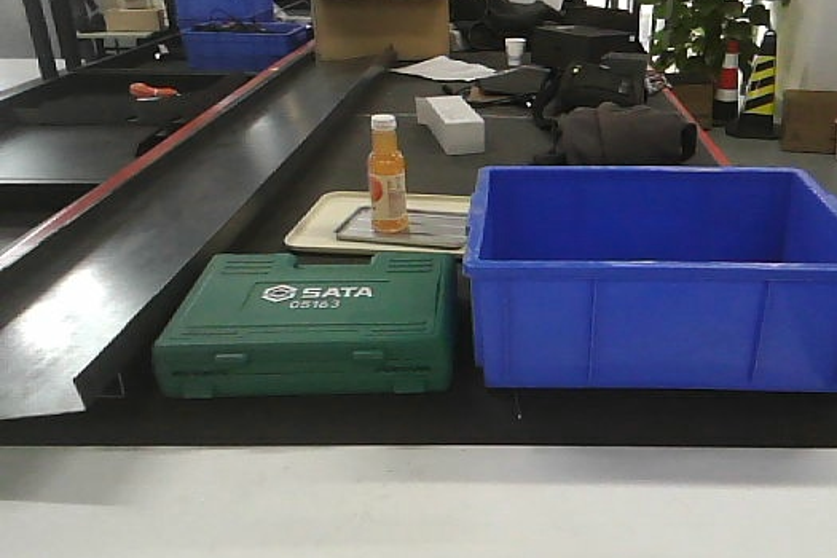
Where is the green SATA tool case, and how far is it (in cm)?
(236, 326), 94.5 cm
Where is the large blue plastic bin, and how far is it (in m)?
(601, 279), 0.864 m
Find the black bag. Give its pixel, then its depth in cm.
(619, 77), 214.9 cm
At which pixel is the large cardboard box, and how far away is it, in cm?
(349, 23), 265.7 cm
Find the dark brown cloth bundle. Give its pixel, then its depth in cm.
(611, 133), 157.3 cm
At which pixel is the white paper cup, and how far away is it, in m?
(514, 47), 2.702 m
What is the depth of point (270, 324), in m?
0.949
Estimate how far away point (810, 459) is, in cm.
90.2
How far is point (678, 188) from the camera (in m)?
1.153
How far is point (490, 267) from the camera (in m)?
0.862
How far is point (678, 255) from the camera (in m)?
1.196
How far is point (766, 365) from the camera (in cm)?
92.3
